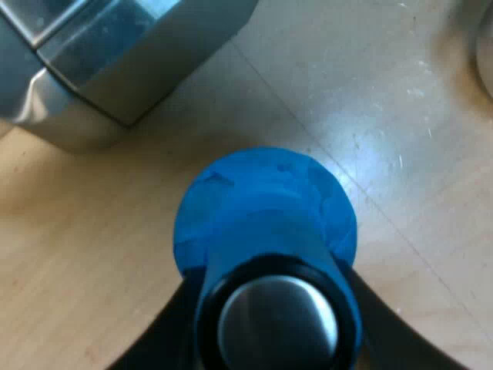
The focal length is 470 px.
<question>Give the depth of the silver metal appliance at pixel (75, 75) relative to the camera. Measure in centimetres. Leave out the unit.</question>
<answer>13.0</answer>
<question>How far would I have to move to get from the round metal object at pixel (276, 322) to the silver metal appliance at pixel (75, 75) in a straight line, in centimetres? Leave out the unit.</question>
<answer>9.3</answer>
